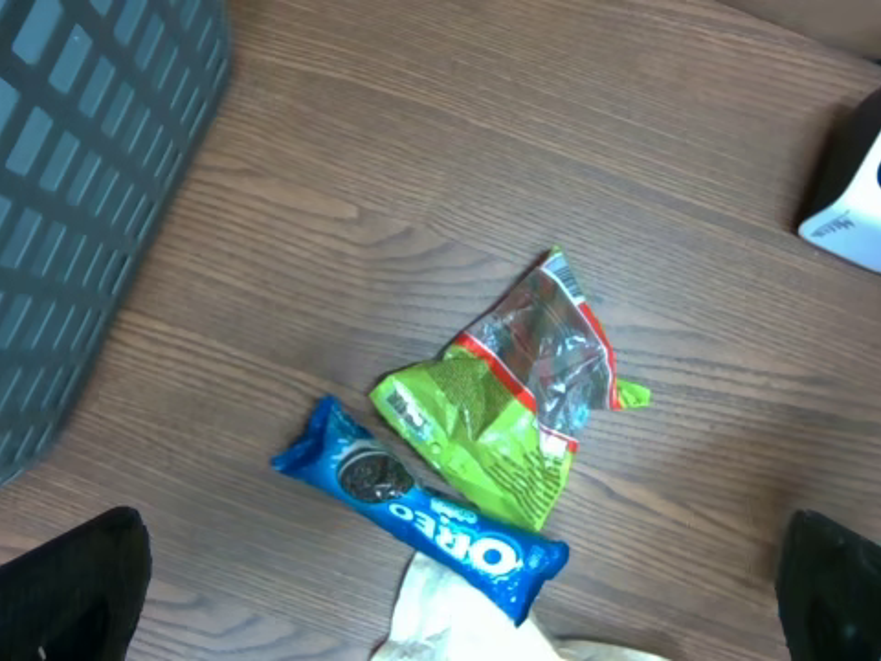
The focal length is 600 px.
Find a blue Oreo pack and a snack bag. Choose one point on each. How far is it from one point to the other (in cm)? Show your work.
Blue Oreo pack: pixel (507, 560), depth ~ 37.5 cm
Snack bag: pixel (490, 404), depth ~ 38.3 cm
Difference in the image plane ~ 9.8 cm
Depth difference = 38.3 - 37.5 = 0.8 cm
Total distance = sqrt(difference in the image plane**2 + depth difference**2) = sqrt(9.8**2 + 0.8**2) = 9.8 cm
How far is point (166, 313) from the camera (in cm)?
40.8
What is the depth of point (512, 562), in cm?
37.6
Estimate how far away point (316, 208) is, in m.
0.423
